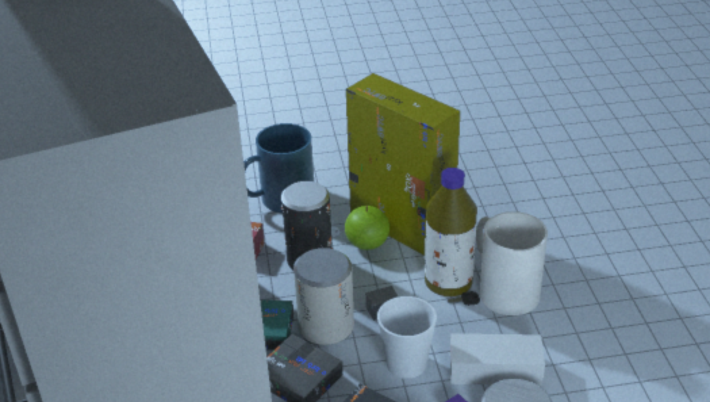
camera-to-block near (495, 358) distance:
1.22m
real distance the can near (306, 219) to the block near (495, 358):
0.32m
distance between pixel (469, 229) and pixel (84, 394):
0.62m
